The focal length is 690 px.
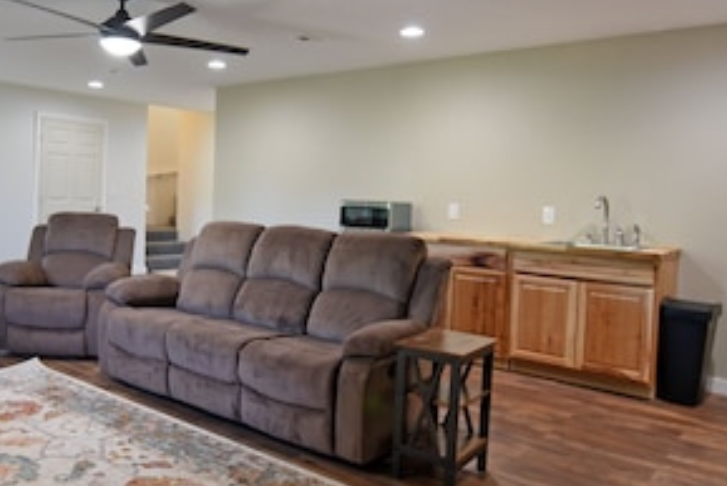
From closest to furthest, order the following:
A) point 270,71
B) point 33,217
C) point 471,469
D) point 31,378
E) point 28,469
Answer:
point 28,469, point 471,469, point 31,378, point 270,71, point 33,217

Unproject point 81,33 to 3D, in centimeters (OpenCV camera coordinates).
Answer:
(-208, -154, 474)

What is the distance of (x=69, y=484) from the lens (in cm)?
277

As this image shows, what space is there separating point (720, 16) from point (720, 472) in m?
2.82

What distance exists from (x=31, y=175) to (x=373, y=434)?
21.3ft

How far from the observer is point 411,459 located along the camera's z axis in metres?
3.38

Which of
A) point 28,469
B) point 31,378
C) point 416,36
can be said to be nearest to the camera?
point 28,469

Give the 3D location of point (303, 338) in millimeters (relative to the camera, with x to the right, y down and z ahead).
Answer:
(-361, 529, 3840)

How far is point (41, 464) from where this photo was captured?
2935mm

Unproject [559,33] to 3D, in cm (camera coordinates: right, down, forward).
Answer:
(136, -152, 525)

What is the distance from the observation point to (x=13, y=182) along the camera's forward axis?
7.78m

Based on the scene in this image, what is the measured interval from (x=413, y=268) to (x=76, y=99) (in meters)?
6.35

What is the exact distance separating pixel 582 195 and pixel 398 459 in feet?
10.1

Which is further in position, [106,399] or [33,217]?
[33,217]

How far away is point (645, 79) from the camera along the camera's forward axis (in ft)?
17.4

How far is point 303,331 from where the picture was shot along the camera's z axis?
13.0 feet

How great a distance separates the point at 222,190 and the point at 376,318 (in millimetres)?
4408

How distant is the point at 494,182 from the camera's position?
5.95 m

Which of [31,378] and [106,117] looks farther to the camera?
[106,117]

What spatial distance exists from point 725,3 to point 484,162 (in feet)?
6.68

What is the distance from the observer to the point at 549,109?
5.67 meters

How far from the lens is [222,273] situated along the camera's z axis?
4.43 m

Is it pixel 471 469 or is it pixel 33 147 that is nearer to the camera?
pixel 471 469
